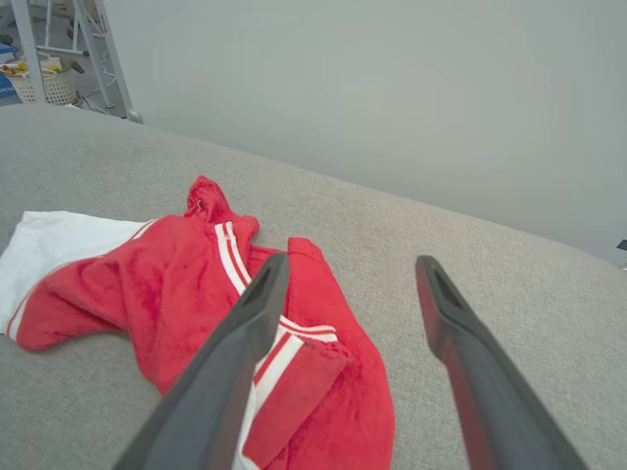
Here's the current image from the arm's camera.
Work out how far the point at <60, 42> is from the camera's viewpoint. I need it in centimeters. 221.1
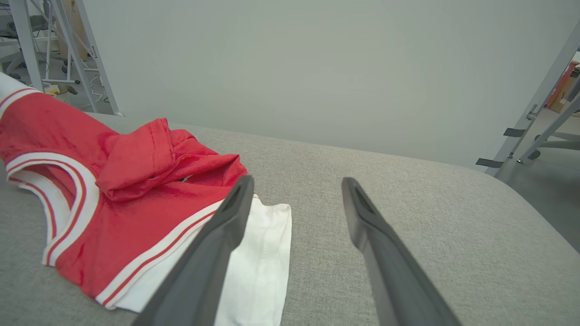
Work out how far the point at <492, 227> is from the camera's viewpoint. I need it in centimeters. 27.3
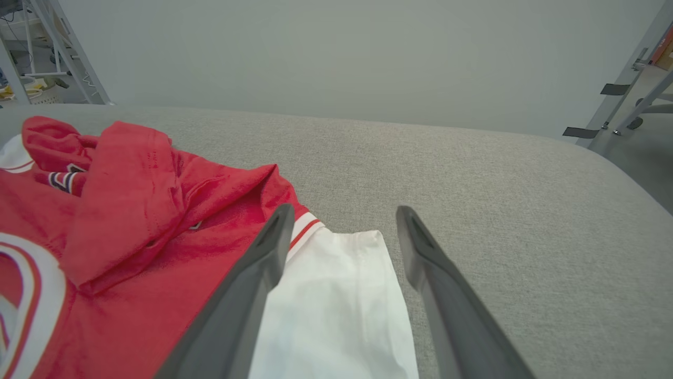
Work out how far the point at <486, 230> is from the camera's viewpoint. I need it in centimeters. 20.7
